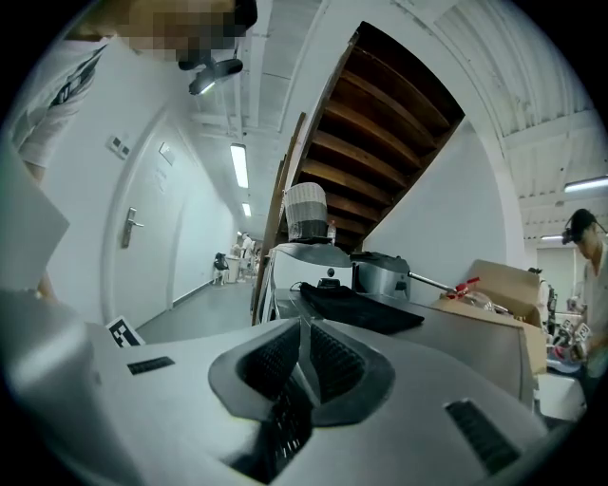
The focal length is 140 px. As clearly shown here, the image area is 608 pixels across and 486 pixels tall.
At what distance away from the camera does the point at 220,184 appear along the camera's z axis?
270.0 cm

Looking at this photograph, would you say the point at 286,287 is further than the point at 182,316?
No

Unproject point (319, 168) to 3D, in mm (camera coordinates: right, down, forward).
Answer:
(148, -752, 1255)

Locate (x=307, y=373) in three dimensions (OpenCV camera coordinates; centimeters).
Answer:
(0.4, 13.7, 12.6)

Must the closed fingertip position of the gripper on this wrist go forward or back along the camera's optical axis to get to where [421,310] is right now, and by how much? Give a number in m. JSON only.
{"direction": "forward", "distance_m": 0.260}

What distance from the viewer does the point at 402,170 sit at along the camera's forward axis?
129.5cm

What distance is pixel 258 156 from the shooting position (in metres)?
2.101

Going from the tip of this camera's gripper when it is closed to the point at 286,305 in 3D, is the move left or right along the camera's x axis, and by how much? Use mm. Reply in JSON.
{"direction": "left", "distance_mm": 37}

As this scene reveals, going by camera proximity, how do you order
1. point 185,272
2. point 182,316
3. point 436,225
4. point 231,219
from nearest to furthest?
point 436,225, point 182,316, point 185,272, point 231,219

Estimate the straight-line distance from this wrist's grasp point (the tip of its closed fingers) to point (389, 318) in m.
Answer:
0.294

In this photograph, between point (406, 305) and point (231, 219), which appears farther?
point (231, 219)

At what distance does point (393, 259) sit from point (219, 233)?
3.759m

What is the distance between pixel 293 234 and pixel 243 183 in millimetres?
2042

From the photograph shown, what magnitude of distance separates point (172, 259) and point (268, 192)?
2638 millimetres

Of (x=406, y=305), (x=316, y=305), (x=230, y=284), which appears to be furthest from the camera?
(x=230, y=284)

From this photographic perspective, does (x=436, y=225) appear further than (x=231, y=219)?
No

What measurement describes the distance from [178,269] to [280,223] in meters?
1.646

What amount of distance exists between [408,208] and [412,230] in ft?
0.873

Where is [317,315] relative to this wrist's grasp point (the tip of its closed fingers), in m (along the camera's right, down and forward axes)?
(0.038, 0.101, 0.199)

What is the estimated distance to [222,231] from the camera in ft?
11.707

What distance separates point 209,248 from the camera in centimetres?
282.9

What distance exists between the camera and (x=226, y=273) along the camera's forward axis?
11.853ft

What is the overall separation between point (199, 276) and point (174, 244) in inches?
46.78

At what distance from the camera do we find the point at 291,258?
2.680 feet

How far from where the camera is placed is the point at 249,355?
0.057 m

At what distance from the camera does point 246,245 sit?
11.698ft

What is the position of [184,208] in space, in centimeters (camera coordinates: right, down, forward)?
(-163.8, -53.9, 159.8)
